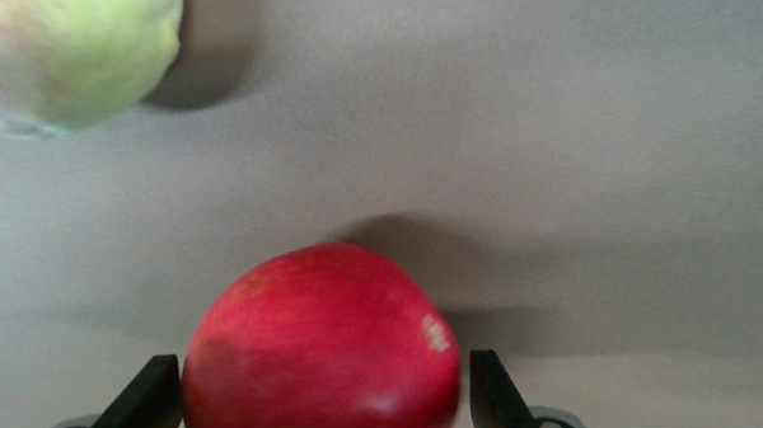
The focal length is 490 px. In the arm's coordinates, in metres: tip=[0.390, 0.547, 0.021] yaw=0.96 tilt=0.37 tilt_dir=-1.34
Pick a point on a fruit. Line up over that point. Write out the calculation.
Fruit: at (321, 381)
Where the gripper would land: (341, 327)
Gap right in the image ≈ 0.013 m (as if seen from straight overhead; perspective puts the point's pixel left of the landing spot)
Gap up in the image ≈ 0.034 m (as if seen from straight overhead; perspective puts the point's pixel below the landing spot)
Image right, in the arm's axes = (cos(yaw), sin(yaw)) = (cos(0.96), sin(0.96)) = (0.574, 0.819)
Image up, in the arm's axes = (-sin(yaw), cos(yaw)) = (-0.819, 0.574)
Move = gap right * image right + gap up * image up = 0.013 * (0.574, 0.819) + 0.034 * (-0.819, 0.574) = (-0.020, 0.030) m
New position = tip + move = (0.390, 0.547) + (-0.020, 0.030) = (0.370, 0.577) m
Length of the move = sqrt((-0.020)^2 + 0.030^2) = 0.036 m
Lined up to begin with (within 0.02 m)? 0.036 >= 0.02, so no
